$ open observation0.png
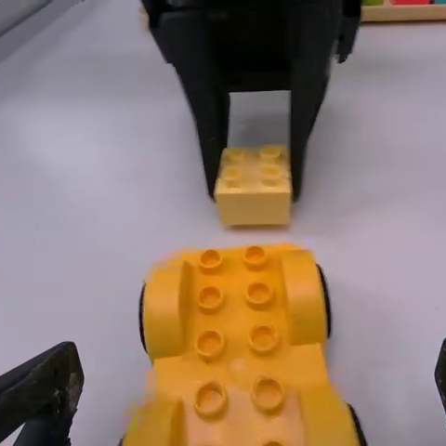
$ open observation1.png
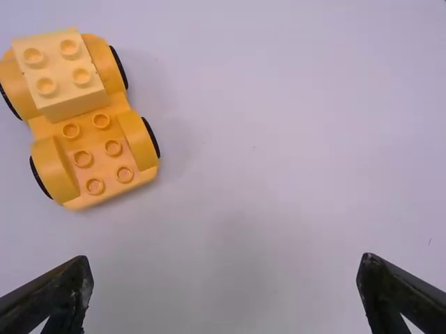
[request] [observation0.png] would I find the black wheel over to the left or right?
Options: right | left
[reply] right
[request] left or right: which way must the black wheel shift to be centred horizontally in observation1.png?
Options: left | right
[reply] right
